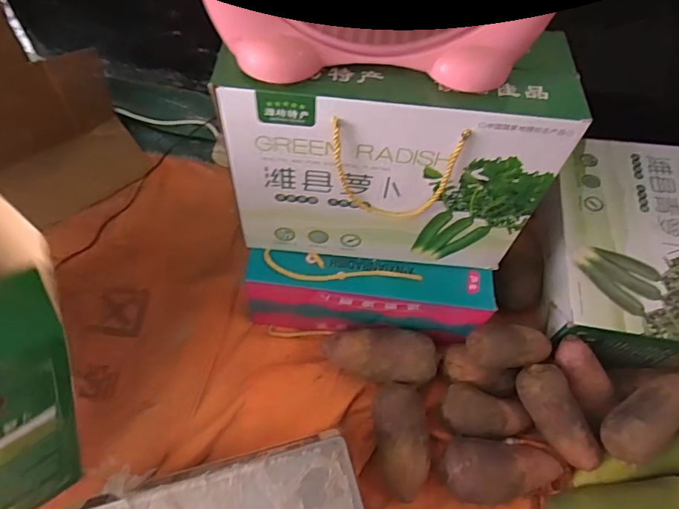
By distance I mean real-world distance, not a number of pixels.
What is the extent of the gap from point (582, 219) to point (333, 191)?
41.1 cm

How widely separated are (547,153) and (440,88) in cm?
13.0

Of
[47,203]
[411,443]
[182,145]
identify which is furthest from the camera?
[182,145]

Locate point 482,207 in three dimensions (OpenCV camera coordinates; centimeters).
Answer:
(16.7, -5.5, 56.3)

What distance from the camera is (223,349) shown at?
0.723m

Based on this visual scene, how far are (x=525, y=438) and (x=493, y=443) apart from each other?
52 mm

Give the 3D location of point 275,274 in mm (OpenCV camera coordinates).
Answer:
(-86, 26, 647)

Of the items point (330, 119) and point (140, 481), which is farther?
point (140, 481)

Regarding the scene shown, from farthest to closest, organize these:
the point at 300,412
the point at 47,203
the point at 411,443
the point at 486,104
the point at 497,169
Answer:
the point at 47,203, the point at 300,412, the point at 411,443, the point at 497,169, the point at 486,104

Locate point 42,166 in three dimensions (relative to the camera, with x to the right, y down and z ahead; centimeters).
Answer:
(-52.0, -15.4, 84.4)

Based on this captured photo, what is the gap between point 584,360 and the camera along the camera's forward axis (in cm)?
64.6

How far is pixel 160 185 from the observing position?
0.886 m

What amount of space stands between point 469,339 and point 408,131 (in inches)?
12.57

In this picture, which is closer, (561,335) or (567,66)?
(567,66)

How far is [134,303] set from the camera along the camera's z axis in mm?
763

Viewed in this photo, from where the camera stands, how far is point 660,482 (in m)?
0.590

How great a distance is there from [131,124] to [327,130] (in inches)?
24.46

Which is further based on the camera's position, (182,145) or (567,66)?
(182,145)

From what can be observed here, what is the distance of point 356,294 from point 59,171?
590 millimetres

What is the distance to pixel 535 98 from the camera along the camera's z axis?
1.518 feet

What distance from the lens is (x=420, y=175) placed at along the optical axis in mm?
526

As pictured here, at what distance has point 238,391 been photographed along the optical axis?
0.689 meters

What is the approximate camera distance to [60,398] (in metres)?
0.484
